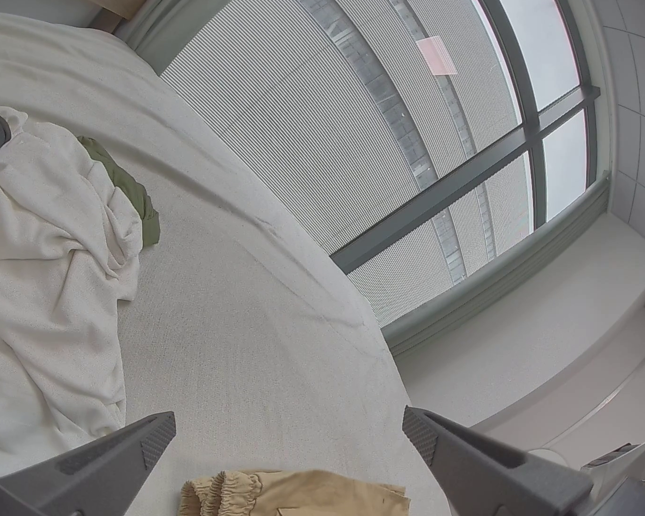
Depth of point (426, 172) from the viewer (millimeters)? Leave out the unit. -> 1385
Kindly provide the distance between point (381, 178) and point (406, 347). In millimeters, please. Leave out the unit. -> 1360
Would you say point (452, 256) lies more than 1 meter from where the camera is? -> yes
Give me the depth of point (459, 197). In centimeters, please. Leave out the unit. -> 136.6
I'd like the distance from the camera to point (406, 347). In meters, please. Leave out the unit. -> 1.920
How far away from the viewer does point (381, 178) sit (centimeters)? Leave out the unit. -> 133.6
